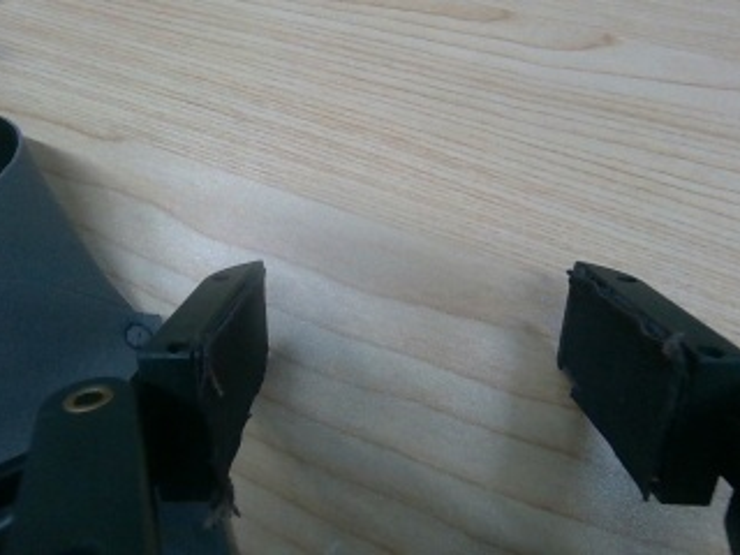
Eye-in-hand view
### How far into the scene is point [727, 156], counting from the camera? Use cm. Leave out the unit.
13.9

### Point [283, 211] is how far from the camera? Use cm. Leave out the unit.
12.9

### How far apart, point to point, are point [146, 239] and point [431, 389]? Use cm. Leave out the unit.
7.8

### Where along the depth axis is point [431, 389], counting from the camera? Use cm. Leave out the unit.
10.6

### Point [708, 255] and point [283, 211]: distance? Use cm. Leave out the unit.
10.6

